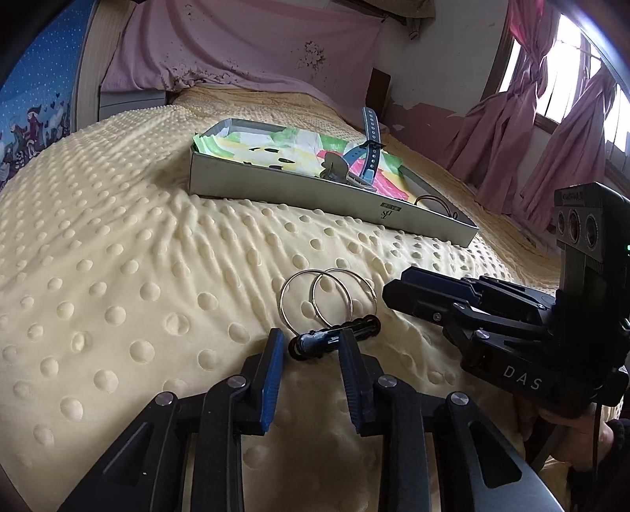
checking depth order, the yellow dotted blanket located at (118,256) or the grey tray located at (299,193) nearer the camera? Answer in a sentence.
Of the yellow dotted blanket located at (118,256) and the grey tray located at (299,193), the shallower in depth is the yellow dotted blanket.

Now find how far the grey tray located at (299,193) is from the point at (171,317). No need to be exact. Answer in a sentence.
The point at (171,317) and the grey tray located at (299,193) are 14 cm apart.

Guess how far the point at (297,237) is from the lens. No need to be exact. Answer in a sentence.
The point at (297,237) sits 16 cm from the camera.

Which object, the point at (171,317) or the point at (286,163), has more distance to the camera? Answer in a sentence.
Checking the point at (171,317) against the point at (286,163), the farther from the camera turns out to be the point at (286,163).

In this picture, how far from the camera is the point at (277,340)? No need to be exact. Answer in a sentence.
The camera is separated from the point at (277,340) by 10 cm.

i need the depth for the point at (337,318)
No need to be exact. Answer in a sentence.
Seen from the camera, the point at (337,318) lies at a depth of 14 cm.

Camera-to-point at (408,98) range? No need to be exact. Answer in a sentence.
The point at (408,98) appears at a camera distance of 128 cm.

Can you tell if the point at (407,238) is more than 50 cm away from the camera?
Nope.

